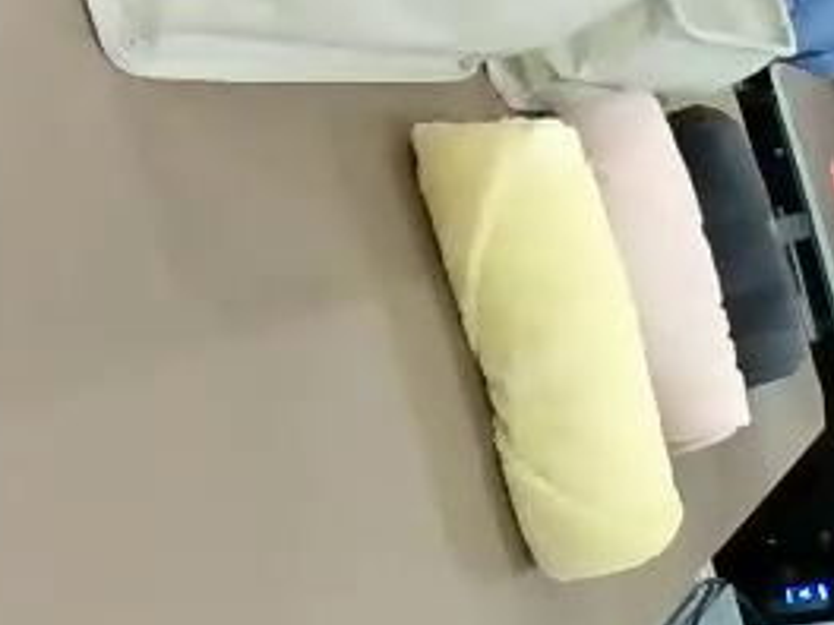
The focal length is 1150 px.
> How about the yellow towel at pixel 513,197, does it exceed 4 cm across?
yes
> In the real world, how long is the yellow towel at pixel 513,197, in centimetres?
Maybe 20.7 cm.
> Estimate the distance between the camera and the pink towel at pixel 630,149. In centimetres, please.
Close to 64.2 cm.
